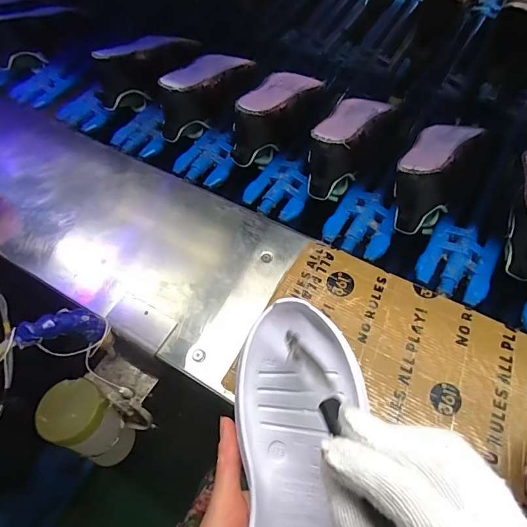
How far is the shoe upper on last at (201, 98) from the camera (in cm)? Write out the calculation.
Edge pixels: (163, 114), (256, 67)
Real size: about 17.9 cm
Size in pixels = sqrt((256 - 163)^2 + (114 - 67)^2) = 104 px
Focal length: about 410 px
Depth = focal length * real size / size in pixels = 410 * 17.9 / 104 = 70.6 cm
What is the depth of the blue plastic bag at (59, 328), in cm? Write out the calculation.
Edge pixels: (15, 330), (106, 325)
Real size: about 9.6 cm
Size in pixels = sqrt((106 - 15)^2 + (330 - 325)^2) = 91 px
Depth = focal length * real size / size in pixels = 410 * 9.6 / 91 = 43.3 cm
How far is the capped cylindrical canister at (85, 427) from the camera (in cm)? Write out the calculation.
Edge pixels: (41, 398), (135, 441)
Real size: about 12.9 cm
Size in pixels = sqrt((135 - 41)^2 + (441 - 398)^2) = 103 px
Depth = focal length * real size / size in pixels = 410 * 12.9 / 103 = 51.3 cm
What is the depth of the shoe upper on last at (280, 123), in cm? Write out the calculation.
Edge pixels: (234, 163), (323, 81)
Real size: about 19.3 cm
Size in pixels = sqrt((323 - 234)^2 + (163 - 81)^2) = 121 px
Depth = focal length * real size / size in pixels = 410 * 19.3 / 121 = 65.4 cm
